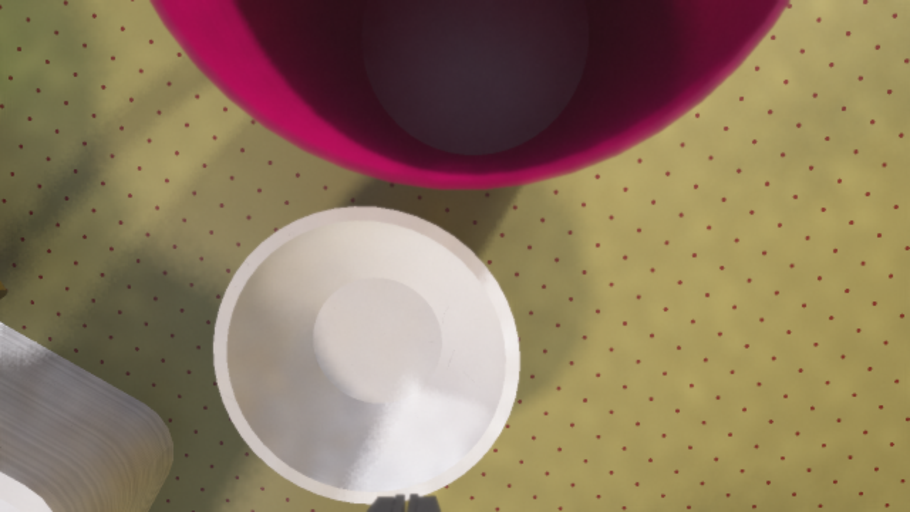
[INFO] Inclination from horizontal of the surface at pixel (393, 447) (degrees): 41°
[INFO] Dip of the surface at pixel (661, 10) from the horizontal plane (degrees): 86°
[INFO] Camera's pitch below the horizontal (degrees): 81°
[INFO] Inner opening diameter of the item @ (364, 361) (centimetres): 9.5 cm
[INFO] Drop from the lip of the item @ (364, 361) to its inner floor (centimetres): 2.2 cm
